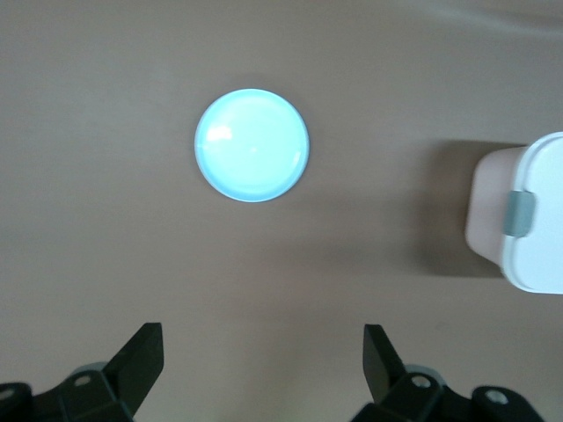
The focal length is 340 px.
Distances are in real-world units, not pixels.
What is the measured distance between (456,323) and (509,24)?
55.8 centimetres

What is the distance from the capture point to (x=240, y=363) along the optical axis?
2.136 feet

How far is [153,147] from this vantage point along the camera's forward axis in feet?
1.875

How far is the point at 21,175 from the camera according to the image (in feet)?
1.842

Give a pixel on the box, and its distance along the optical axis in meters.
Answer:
(526, 216), 0.480 meters

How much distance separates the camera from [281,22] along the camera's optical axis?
555mm

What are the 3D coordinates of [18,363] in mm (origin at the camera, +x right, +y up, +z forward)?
(-482, -269, 613)

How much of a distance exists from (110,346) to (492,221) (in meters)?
0.700

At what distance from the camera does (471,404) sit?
0.099 m

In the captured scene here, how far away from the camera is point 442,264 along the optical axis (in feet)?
2.137

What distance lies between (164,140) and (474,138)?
1.804ft

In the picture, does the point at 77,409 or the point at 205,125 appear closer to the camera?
the point at 77,409

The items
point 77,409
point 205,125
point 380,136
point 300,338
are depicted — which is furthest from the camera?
point 300,338

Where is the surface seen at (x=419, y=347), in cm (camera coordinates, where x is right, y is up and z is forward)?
(27.0, -26.6, 67.8)

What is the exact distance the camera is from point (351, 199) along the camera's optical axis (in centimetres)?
61.5

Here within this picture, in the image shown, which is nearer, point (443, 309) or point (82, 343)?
point (82, 343)

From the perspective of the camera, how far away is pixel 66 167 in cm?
56.5

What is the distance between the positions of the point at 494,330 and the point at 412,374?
0.716 m
